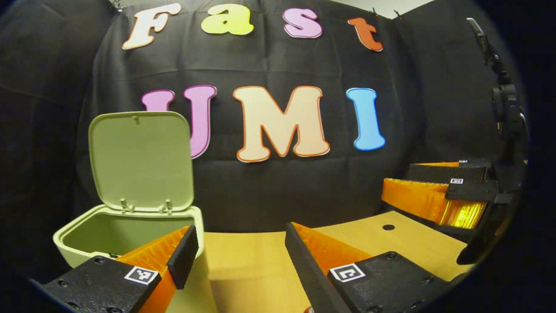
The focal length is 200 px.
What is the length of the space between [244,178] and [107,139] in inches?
19.45

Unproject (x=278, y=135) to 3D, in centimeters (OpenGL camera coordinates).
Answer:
(0.3, 8.3, -67.2)

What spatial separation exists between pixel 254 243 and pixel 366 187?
0.510m

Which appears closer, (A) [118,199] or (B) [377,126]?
(A) [118,199]

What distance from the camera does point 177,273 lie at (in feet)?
0.265

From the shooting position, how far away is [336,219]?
0.765 metres

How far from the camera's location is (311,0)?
0.666 meters

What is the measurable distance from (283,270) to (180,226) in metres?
0.333

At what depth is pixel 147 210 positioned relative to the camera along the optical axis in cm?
27.6

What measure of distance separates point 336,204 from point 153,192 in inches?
26.37

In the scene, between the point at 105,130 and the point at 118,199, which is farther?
the point at 118,199

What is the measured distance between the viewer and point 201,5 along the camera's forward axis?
57.4 cm

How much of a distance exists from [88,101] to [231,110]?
65.4cm

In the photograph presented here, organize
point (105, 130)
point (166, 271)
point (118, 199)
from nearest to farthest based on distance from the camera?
point (166, 271) → point (105, 130) → point (118, 199)

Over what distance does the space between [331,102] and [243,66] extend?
1.206ft

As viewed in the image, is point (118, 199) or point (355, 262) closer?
point (355, 262)

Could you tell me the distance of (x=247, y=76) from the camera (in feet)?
2.099

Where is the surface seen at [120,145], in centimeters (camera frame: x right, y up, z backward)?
(-25.7, 1.6, -24.0)

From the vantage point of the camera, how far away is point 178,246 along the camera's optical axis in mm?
102

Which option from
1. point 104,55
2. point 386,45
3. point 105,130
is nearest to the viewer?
point 105,130

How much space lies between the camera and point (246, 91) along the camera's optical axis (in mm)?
638

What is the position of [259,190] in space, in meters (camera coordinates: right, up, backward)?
(-0.063, -0.141, -0.692)

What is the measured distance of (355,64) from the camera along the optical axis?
0.717 m
